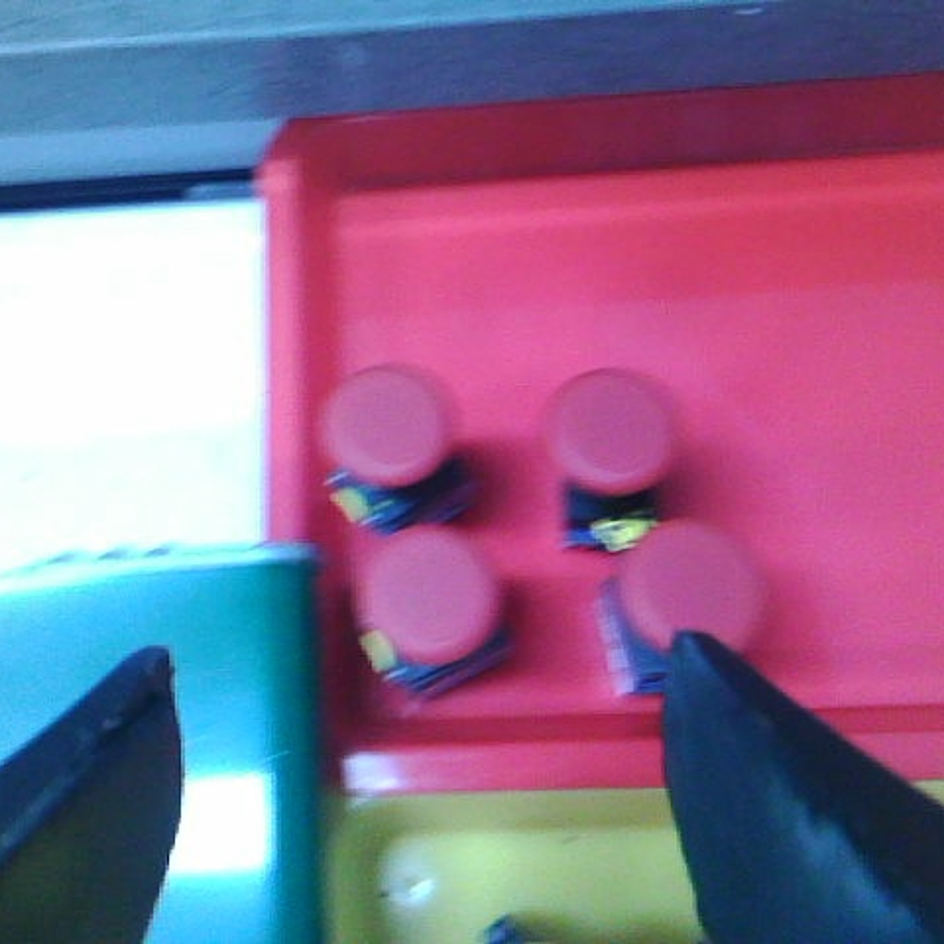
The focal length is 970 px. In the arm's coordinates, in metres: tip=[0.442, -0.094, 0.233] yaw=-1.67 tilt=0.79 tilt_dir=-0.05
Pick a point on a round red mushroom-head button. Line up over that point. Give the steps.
Round red mushroom-head button: at (427, 585)
Spot straight below the gripper: (477, 828)
Gap right in the picture: about -0.009 m
Gap up in the picture: about 0.055 m
Picture right, in the arm's axes = (cos(yaw), sin(yaw)) = (cos(-1.67), sin(-1.67)) = (-0.099, -0.995)
Picture up, in the arm's axes = (-sin(yaw), cos(yaw)) = (0.995, -0.099)
Move = gap right * picture right + gap up * picture up = -0.009 * (-0.099, -0.995) + 0.055 * (0.995, -0.099) = (0.056, 0.004) m
Target = tip + move = (0.442, -0.094) + (0.056, 0.004) = (0.498, -0.090) m
Length of the move = sqrt(0.056^2 + 0.004^2) = 0.056 m
Lined up before moving (within 0.02 m)? 0.056 >= 0.02, so no
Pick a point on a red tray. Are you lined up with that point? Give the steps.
Red tray: at (821, 256)
Spot straight below the gripper: (477, 828)
Gap right in the picture: about 0.141 m
Gap up in the picture: about 0.201 m
Picture right, in the arm's axes = (cos(yaw), sin(yaw)) = (cos(-1.67), sin(-1.67)) = (-0.099, -0.995)
Picture up, in the arm's axes = (-sin(yaw), cos(yaw)) = (0.995, -0.099)
Move = gap right * picture right + gap up * picture up = 0.141 * (-0.099, -0.995) + 0.201 * (0.995, -0.099) = (0.186, -0.160) m
Target = tip + move = (0.442, -0.094) + (0.186, -0.160) = (0.628, -0.254) m
Length of the move = sqrt(0.186^2 + (-0.160)^2) = 0.245 m
Lined up (within 0.02 m)? 0.245 >= 0.02, so no
